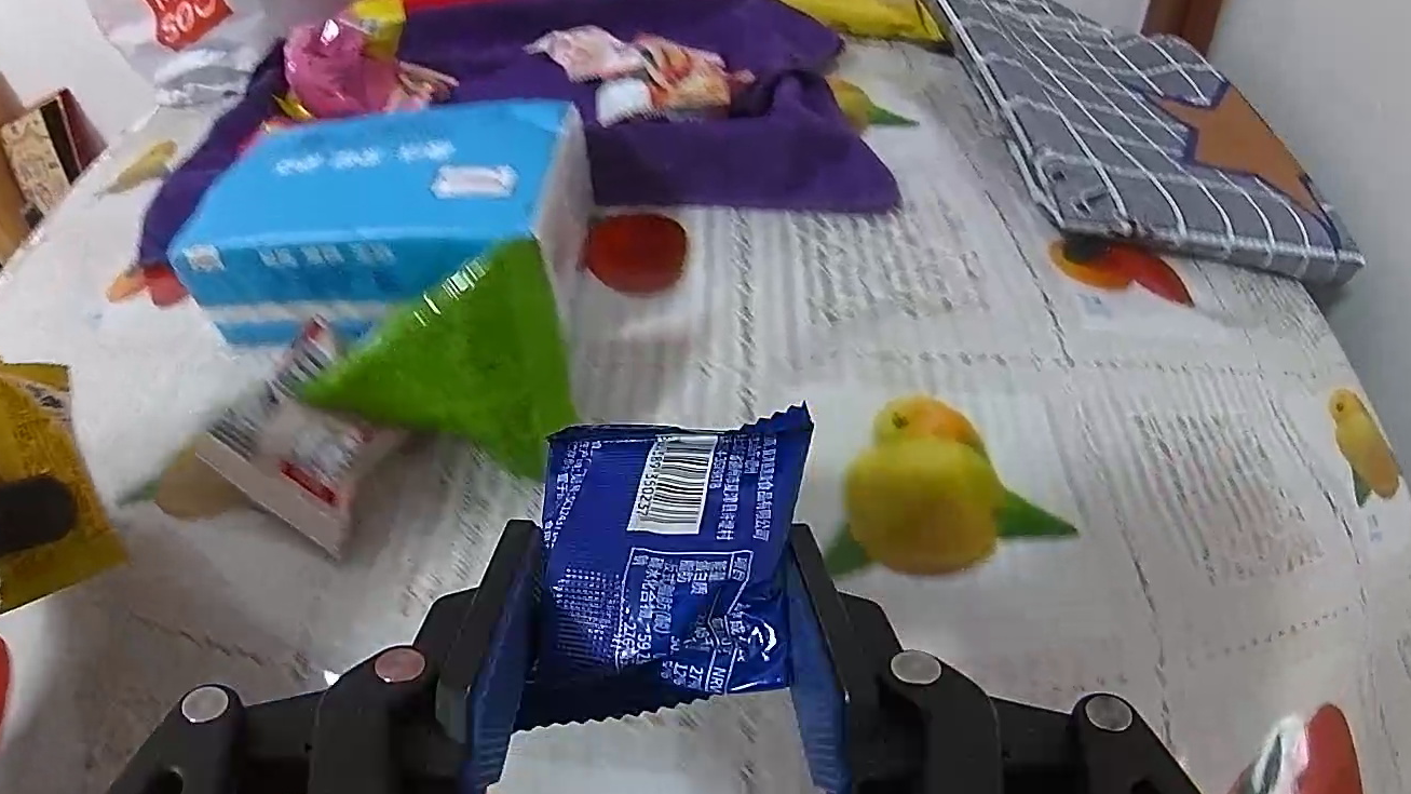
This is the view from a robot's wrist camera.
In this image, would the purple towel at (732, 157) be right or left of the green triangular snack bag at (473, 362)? right
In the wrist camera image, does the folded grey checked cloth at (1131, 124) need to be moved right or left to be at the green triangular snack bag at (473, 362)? left
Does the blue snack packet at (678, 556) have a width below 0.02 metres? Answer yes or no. no
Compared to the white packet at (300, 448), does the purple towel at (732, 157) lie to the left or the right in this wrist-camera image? right
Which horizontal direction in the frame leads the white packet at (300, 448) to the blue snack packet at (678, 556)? right
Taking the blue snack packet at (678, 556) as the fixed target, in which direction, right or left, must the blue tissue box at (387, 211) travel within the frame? right
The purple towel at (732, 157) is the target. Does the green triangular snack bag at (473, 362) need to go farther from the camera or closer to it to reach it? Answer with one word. farther
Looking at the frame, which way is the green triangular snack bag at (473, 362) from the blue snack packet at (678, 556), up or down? up
